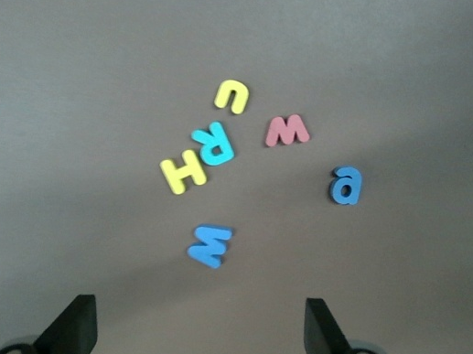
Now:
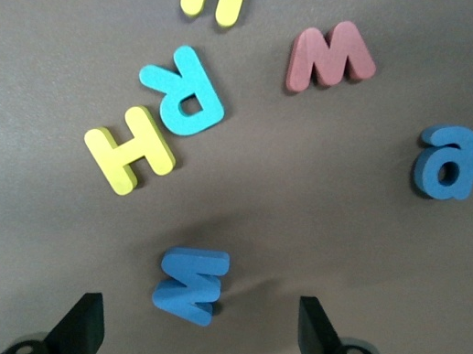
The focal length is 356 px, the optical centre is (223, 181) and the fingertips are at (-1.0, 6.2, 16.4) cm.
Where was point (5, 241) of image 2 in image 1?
[107, 215]
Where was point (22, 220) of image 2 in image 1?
[119, 204]
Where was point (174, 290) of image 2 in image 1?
[200, 247]
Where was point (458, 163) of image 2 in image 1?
[351, 185]
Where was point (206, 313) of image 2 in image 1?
[217, 260]
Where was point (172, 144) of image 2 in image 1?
[206, 169]
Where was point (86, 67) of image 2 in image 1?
[163, 128]
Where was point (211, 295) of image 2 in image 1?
[220, 251]
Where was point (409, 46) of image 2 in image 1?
[326, 126]
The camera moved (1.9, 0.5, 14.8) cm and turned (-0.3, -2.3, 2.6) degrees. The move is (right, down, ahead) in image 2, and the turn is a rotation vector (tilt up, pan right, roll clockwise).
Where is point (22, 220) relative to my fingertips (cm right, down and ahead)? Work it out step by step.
Match in image 1: (119, 204)
Lens distortion: small
Corrected for the turn = (119, 204) rotated by (0.3, 2.3, -2.6) degrees = (135, 206)
Parallax in x = 135 - 22 = 113 px
Pixels from centre = 135 - 223 = -88 px
Depth = (focal length · move right - pixels from centre · move ahead) / parallax = (356 · 1.9 - (-88) · 14.8) / 113 = (676.4 - (-1302.4)) / 113 = 1978.8 / 113 = 17.5 cm
Right of the camera = (x - centre x) · depth / focal length = (22 - 223) · 17.5 / 356 = -9.9 cm
Down from the camera = (y - centre y) · depth / focal length = (220 - 181) · 17.5 / 356 = 1.9 cm
Offset = (right, down, depth) - fingertips = (-9.9, 1.9, 17.5) - (-1.0, 6.2, 16.4) = (-8.9, -4.3, 1.1) cm
Between the fingers? no
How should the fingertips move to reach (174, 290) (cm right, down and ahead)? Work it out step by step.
Match in image 1: (200, 247)
Lens distortion: small
Corrected for the turn = (200, 247) rotated by (0.3, 2.3, -2.6) degrees = (217, 246)
Parallax in y = 246 - 290 = -44 px
Pixels from centre = 246 - 181 = 65 px
Depth = (focal length · move down - pixels from centre · move ahead) / parallax = (356 · 0.5 - 65 · 14.8) / (-44) = (178 - 962) / (-44) = -784 / (-44) = 17.8 cm
Right of the camera = (x - centre x) · depth / focal length = (174 - 223) · 17.8 / 356 = -2.5 cm
Down from the camera = (y - centre y) · depth / focal length = (290 - 181) · 17.8 / 356 = 5.5 cm
Offset = (right, down, depth) - fingertips = (-2.5, 5.5, 17.8) - (-1.0, 6.2, 16.4) = (-1.5, -0.7, 1.4) cm
Between the fingers? maybe
